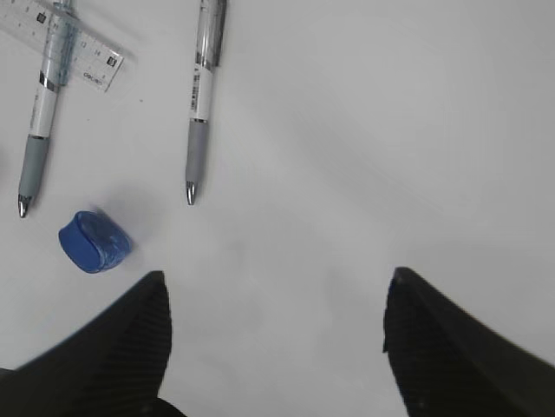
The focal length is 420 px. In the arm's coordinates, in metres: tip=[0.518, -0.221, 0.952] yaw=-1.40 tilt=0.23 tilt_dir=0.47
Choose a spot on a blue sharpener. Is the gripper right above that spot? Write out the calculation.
Blue sharpener: pixel (94, 242)
Spot straight below the gripper: (287, 180)
Gap right in the image ≈ -0.114 m
Gap up in the image ≈ -0.033 m
Image right, in the arm's axes = (cos(yaw), sin(yaw)) = (cos(-1.40), sin(-1.40)) = (0.170, -0.985)
Image up, in the arm's axes = (-sin(yaw), cos(yaw)) = (0.985, 0.170)
Move = gap right × image right + gap up × image up = -0.114 × (0.170, -0.985) + (-0.033) × (0.985, 0.170) = (-0.052, 0.107) m
Goal = tip + move = (0.518, -0.221) + (-0.052, 0.107) = (0.466, -0.114) m
Length of the move = √((-0.052)² + 0.107²) = 0.119 m
Lined up (within 0.02 m)? 0.119 ≥ 0.02, so no
